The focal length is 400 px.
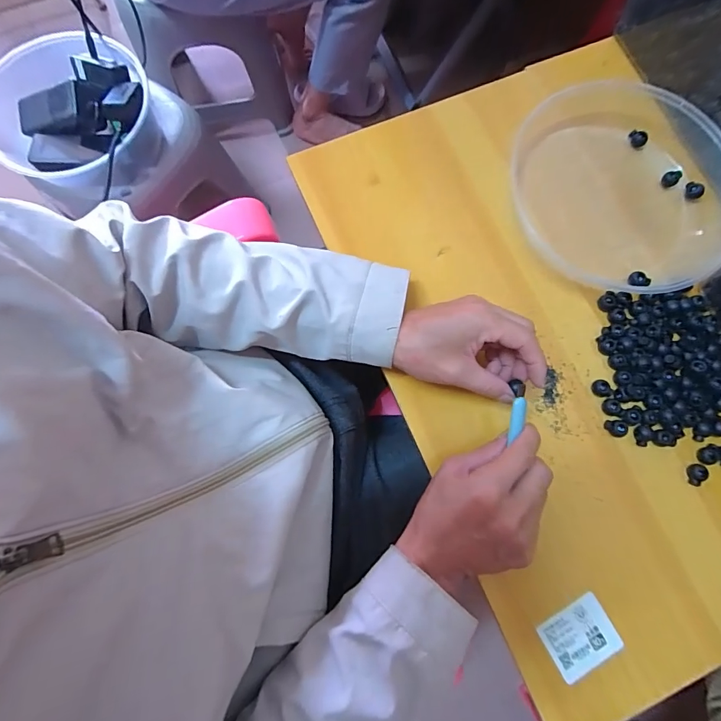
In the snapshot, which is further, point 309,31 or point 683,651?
point 309,31

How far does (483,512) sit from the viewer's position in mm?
288

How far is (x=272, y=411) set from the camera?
33.7 cm

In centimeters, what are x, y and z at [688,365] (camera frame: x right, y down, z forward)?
(31.0, 0.5, 36.7)

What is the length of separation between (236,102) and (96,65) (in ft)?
1.200

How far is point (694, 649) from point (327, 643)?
1.007ft

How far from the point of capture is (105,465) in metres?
0.253

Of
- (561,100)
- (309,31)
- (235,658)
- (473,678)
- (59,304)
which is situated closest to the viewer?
(59,304)

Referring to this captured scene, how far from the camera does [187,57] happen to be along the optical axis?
1076 mm

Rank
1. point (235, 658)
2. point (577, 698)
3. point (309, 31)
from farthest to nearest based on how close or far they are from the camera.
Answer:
point (309, 31)
point (577, 698)
point (235, 658)

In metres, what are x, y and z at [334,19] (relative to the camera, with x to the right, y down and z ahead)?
(-0.045, -0.631, 0.738)

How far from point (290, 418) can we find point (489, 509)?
0.558 feet

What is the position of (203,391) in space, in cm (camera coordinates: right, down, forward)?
(-12.4, 2.4, 33.1)

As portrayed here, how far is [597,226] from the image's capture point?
0.413 metres

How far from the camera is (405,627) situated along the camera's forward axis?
299 mm

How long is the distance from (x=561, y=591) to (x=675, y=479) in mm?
148

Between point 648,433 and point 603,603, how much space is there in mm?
153

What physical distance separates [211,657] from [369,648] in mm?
111

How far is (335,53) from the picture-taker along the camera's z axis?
2.631 feet

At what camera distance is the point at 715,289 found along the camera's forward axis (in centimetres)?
37.5

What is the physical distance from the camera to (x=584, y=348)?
38.8cm

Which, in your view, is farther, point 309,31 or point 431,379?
point 309,31

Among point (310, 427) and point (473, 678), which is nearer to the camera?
point (310, 427)
